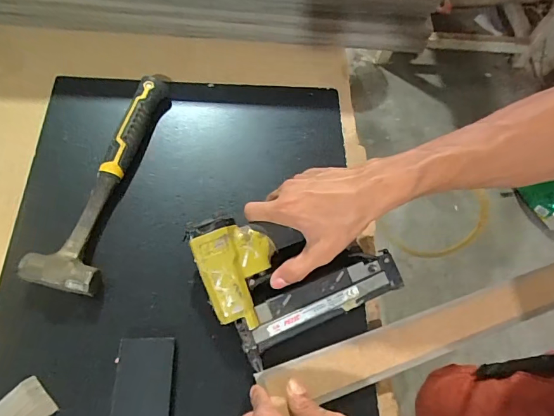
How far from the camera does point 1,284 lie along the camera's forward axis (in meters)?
0.401

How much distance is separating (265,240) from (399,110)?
1.499m

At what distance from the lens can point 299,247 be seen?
1.351 feet

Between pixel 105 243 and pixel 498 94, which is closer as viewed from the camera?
pixel 105 243

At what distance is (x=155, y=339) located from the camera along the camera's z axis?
0.380 metres

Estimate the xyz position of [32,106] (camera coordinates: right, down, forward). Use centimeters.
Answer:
(-31.0, -12.9, 50.0)

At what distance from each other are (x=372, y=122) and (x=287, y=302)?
142.1 cm

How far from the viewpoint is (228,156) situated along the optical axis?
0.491 metres

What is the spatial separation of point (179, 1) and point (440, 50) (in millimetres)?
1525

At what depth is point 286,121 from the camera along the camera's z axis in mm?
525

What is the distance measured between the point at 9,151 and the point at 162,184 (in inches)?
7.32

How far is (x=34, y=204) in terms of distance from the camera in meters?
0.451

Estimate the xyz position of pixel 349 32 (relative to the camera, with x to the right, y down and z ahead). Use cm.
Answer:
(10.3, -25.0, 56.2)

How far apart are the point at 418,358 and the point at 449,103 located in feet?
5.693

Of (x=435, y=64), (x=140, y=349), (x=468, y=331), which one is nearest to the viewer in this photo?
(x=140, y=349)

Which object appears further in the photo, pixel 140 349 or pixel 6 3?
pixel 6 3

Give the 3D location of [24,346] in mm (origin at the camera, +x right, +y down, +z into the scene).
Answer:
(-243, 133, 380)

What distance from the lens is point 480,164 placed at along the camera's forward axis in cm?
35.7

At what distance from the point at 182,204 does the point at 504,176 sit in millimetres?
333

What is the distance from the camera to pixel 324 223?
0.367m

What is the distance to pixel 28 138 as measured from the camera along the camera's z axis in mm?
480

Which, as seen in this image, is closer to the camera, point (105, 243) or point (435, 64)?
point (105, 243)

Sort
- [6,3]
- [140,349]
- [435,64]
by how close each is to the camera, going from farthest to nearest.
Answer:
[435,64]
[6,3]
[140,349]
